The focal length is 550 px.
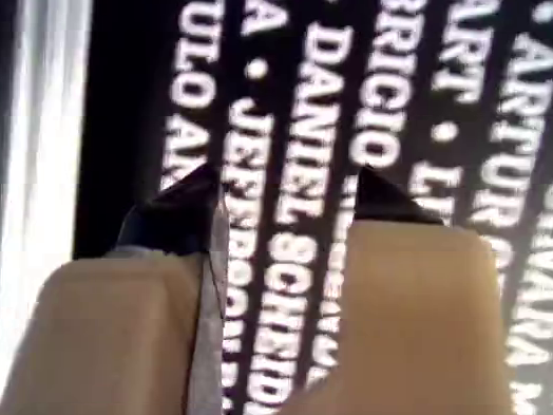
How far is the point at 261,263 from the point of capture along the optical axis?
15.65 inches

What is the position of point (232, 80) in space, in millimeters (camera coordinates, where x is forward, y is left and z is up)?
(382, 30, 88)

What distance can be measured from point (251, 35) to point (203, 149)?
85mm

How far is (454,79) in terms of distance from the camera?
0.35 m

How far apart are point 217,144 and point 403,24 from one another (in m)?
0.15

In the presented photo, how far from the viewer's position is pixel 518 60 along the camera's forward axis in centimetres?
34.3

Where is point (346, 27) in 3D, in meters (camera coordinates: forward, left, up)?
(0.362, -0.046, 0.118)

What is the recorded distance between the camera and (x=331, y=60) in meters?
0.37

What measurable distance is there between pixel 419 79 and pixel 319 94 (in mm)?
67

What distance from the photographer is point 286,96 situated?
14.83 inches

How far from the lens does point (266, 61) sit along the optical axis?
37.6 centimetres

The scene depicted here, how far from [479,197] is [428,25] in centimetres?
11.6

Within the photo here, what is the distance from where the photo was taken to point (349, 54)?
1.194ft

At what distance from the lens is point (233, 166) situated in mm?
392

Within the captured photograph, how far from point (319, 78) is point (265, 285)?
15.2 cm

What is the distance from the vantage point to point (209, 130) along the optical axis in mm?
391

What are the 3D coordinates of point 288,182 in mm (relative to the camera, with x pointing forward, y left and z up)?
(385, -9, 18)

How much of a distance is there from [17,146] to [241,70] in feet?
0.50
